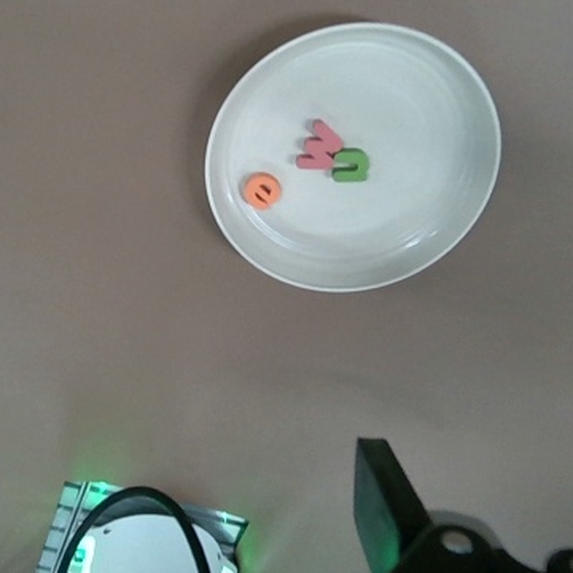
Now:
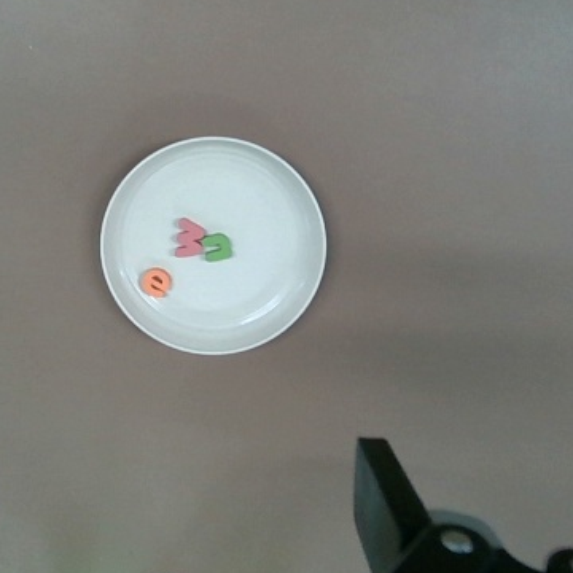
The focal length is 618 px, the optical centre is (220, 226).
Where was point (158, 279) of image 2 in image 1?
[266, 188]
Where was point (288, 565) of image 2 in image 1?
[314, 488]
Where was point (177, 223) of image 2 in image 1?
[309, 125]
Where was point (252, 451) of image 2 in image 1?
[313, 384]
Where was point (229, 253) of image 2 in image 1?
[363, 176]
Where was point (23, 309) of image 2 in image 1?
[83, 188]
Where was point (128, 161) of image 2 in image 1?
[266, 29]
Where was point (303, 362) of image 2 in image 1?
[402, 308]
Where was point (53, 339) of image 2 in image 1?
[114, 230]
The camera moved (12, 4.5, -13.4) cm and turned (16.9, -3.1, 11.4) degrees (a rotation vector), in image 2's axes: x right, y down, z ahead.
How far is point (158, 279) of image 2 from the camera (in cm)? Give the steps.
In image 1: (266, 188)
Lens distortion: small
Corrected for the turn = (266, 188) rotated by (-16.9, 3.1, -11.4) degrees = (311, 360)
Disparity in x = 311 − 158 = 153 px
Pixels from centre = 311 − 220 = 91 px
Depth = (focal length × move right − pixels from centre × move ahead) / disparity = (618 × 12 − 91 × (-13.4)) / 153 = (7416 − (-1219.4)) / 153 = 8635.4 / 153 = 56.4 cm
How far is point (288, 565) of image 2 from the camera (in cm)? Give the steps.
In image 1: (314, 488)
Lens distortion: small
Corrected for the turn = (314, 488) rotated by (-16.9, 3.1, -11.4) degrees = (452, 712)
Disparity in x = 452 − 288 = 164 px
Pixels from centre = 452 − 220 = 232 px
Depth = (focal length × move right − pixels from centre × move ahead) / disparity = (618 × 12 − 232 × (-13.4)) / 164 = (7416 − (-3108.8)) / 164 = 10524.8 / 164 = 64.2 cm
